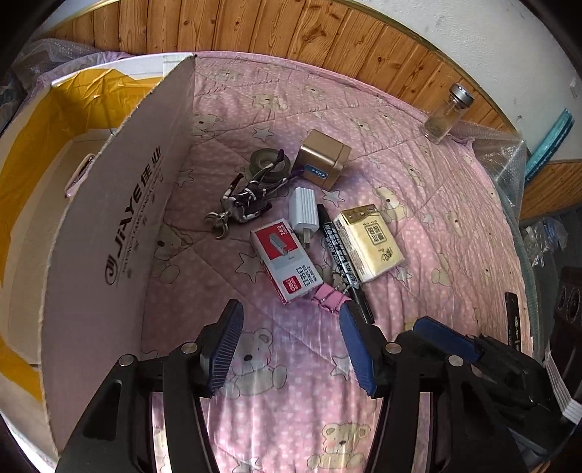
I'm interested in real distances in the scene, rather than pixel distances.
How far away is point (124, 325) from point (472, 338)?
0.246 meters

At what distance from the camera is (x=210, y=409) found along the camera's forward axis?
0.446ft

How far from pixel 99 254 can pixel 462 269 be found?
425 mm

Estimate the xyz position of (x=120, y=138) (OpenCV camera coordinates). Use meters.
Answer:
(-0.089, -0.057, 0.081)

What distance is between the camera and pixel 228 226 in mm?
208

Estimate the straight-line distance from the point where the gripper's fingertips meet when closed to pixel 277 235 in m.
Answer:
0.084

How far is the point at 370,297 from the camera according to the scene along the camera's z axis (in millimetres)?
214

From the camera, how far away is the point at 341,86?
0.424 m

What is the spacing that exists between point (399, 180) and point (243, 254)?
0.880 feet

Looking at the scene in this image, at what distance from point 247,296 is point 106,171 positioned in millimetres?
145

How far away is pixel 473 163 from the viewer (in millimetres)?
498

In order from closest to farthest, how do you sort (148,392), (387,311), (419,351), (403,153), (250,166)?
(148,392) < (419,351) < (387,311) < (250,166) < (403,153)

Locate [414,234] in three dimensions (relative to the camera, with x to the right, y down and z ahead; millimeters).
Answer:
(165, -16, 267)

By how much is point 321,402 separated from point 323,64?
2.075 ft

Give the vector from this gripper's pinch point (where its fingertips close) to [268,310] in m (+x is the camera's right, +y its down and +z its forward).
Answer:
(-0.019, 0.020, 0.055)

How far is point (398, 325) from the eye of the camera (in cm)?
21.0

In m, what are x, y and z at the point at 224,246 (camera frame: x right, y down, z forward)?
(-0.061, -0.001, 0.199)

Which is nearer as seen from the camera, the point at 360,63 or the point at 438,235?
the point at 438,235

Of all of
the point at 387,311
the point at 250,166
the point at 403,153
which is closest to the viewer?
the point at 387,311

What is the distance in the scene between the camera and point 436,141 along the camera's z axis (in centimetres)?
45.5

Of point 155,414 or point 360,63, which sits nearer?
point 155,414

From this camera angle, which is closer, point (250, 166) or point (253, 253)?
point (253, 253)

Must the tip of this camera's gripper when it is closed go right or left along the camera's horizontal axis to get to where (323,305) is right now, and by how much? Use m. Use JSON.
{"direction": "right", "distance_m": 0.030}

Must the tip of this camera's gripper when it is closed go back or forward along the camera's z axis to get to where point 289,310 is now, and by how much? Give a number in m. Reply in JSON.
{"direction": "forward", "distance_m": 0.060}

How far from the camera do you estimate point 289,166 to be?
249 millimetres

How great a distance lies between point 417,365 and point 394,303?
17.0cm

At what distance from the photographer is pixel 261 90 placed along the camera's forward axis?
330 millimetres
